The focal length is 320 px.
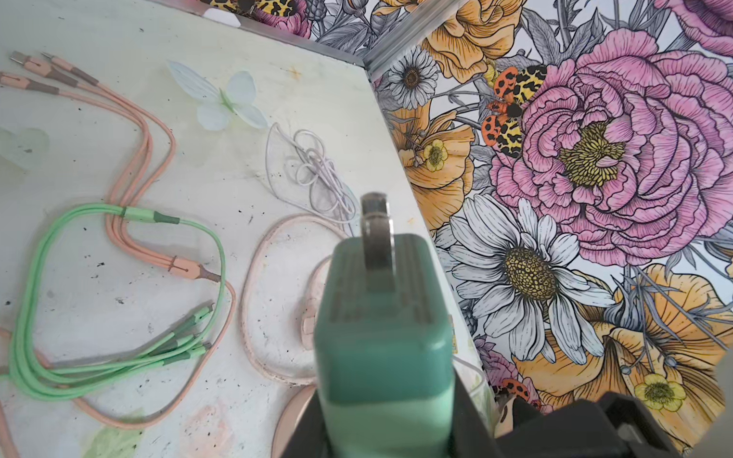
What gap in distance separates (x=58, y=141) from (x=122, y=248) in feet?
0.313

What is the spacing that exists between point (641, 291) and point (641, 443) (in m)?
0.523

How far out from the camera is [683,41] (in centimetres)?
40.8

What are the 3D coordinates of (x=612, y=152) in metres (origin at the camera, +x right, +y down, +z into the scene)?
(0.399, -0.116, 0.487)

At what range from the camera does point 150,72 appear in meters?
0.347

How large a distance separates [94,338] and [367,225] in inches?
11.22

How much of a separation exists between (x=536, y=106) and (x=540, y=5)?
0.158 metres

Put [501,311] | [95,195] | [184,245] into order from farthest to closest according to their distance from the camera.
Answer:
[501,311] → [184,245] → [95,195]

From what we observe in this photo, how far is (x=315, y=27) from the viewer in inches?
22.43

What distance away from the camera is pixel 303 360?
0.371 m

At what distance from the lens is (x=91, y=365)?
25.2cm

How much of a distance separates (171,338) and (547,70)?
2.061ft

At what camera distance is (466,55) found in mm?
601

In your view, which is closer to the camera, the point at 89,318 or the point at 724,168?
the point at 89,318

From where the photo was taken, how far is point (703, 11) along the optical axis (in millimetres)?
388

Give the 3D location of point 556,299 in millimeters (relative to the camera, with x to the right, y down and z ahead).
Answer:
(354, 121, 588)

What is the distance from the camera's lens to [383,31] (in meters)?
0.649

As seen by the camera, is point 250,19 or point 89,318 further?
point 250,19

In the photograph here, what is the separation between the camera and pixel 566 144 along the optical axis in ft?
1.725

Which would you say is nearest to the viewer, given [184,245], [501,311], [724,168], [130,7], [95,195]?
[95,195]

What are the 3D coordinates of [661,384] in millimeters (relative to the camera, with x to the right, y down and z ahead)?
(482, 235, 514)

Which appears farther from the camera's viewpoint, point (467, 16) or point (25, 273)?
point (467, 16)

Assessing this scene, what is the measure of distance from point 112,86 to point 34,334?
0.687ft
